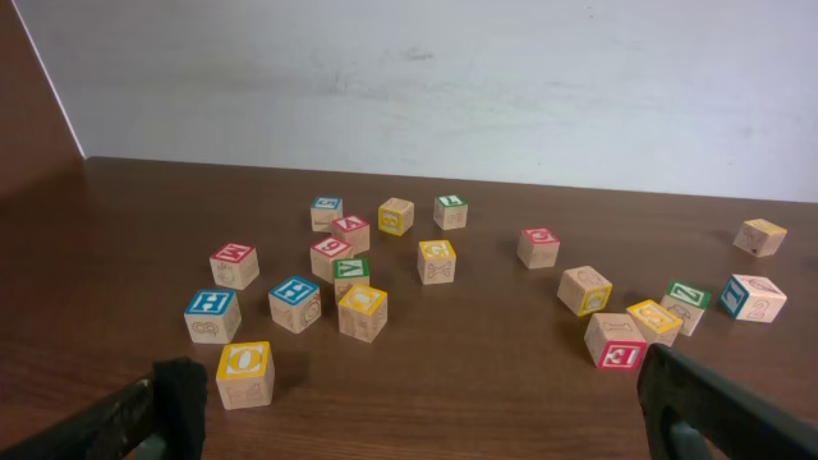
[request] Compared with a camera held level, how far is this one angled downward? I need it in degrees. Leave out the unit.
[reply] 30
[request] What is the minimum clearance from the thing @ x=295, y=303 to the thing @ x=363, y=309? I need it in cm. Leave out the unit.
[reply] 2.3
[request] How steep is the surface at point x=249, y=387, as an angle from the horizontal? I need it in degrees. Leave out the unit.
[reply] 89
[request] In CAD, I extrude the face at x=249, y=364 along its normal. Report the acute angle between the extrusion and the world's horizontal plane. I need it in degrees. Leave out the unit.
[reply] 89
